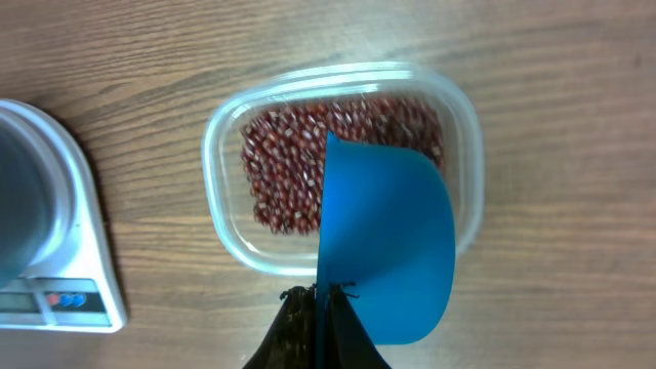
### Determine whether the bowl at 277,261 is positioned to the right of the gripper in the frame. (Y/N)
N

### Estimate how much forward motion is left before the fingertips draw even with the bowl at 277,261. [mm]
99 mm

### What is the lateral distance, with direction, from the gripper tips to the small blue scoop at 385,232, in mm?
19 mm right

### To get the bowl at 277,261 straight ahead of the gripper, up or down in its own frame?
down

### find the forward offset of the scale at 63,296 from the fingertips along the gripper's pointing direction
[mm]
166 mm

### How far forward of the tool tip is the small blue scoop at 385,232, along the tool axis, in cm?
1.4 cm

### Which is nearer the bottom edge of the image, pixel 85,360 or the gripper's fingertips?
pixel 85,360

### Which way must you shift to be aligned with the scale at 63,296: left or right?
left

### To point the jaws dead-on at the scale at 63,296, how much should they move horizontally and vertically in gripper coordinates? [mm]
250 mm left, 157 mm down

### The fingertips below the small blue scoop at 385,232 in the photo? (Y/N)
Y

